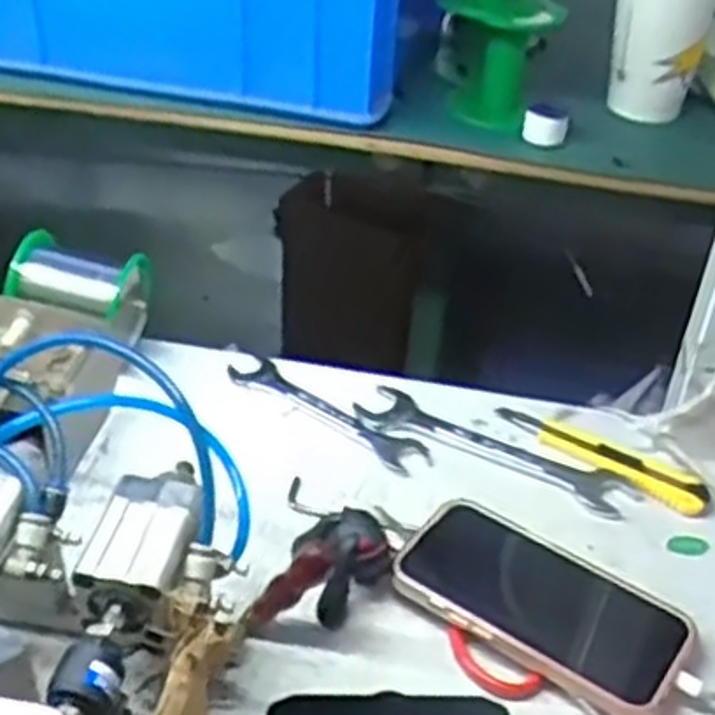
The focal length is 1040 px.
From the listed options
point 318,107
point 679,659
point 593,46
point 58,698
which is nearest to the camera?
point 58,698

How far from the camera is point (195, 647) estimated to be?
0.398 metres

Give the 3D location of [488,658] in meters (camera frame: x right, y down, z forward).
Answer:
(0.066, 0.152, 0.517)

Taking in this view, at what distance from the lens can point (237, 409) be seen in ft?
2.204

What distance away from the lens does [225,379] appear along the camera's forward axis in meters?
0.691

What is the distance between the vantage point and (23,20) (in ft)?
2.277

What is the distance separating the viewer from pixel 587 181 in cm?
66.0

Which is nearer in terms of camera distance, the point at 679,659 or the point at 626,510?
the point at 679,659

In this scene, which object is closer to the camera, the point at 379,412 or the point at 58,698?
the point at 58,698

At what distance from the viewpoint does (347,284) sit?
5.660 ft

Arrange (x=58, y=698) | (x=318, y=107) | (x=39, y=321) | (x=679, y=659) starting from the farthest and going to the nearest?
(x=318, y=107), (x=39, y=321), (x=679, y=659), (x=58, y=698)

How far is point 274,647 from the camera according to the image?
1.726 feet

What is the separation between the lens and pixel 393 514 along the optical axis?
0.604 metres

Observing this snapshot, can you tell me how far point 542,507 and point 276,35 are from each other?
0.327m

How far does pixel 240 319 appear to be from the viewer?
185.8 cm

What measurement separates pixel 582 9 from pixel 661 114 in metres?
0.091

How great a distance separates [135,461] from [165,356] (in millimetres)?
121

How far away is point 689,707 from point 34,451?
0.339 metres

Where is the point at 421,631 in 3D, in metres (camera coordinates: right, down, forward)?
(0.033, 0.143, 0.534)

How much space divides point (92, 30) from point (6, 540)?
380 millimetres

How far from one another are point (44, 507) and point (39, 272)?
24.3cm

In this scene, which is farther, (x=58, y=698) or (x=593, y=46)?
(x=593, y=46)

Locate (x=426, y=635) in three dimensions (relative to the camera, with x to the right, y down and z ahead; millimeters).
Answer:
(36, 144, 532)
